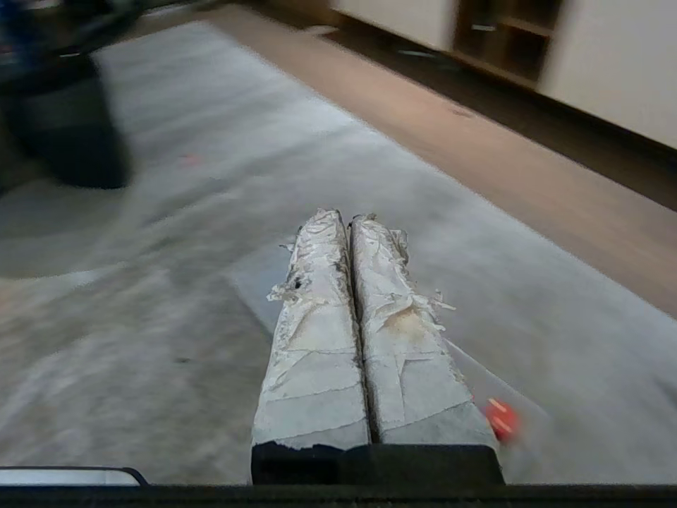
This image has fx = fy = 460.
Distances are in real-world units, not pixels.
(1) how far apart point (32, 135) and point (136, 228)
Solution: 0.363 m.
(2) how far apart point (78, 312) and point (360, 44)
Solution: 1.504 m.
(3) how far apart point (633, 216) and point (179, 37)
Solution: 1.844 m.
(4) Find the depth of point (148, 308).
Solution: 0.908 m.
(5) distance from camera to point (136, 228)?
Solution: 1.076 m.
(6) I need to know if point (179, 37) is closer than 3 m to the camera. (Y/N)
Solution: Y.
